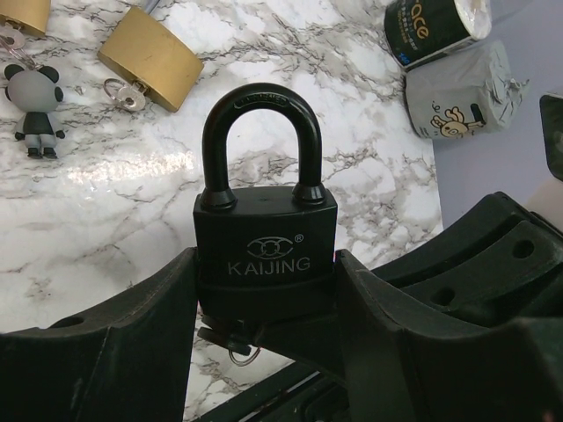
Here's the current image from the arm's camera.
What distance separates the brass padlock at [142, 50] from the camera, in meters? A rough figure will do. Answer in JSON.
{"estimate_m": 0.26}
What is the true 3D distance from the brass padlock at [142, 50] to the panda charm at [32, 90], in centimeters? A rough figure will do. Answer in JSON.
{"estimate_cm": 8}
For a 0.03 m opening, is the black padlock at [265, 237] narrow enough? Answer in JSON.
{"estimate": false}
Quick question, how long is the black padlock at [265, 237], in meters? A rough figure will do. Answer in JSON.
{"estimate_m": 0.09}
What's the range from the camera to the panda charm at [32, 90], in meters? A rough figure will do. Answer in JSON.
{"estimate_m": 0.21}
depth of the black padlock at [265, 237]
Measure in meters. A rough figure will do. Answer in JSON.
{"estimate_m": 0.13}
